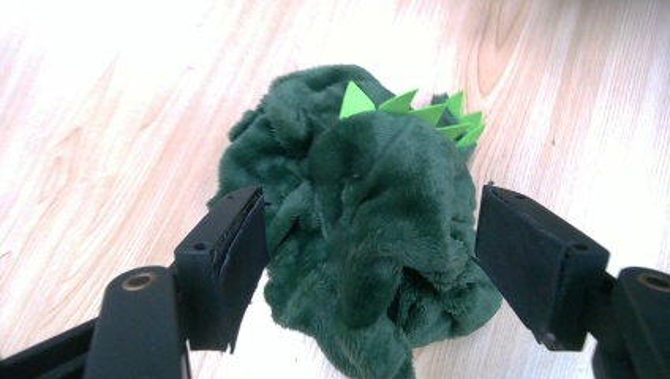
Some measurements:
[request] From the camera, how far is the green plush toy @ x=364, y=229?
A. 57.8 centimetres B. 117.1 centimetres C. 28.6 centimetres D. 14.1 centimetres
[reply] D.
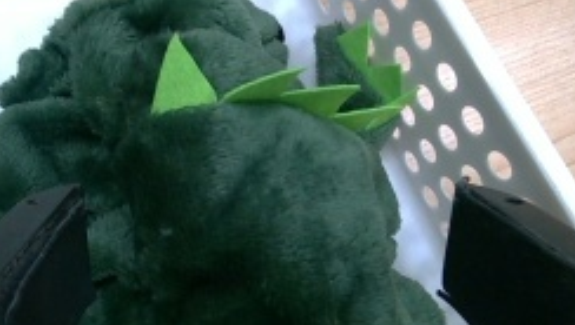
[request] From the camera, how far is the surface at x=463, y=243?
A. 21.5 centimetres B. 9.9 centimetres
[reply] B.
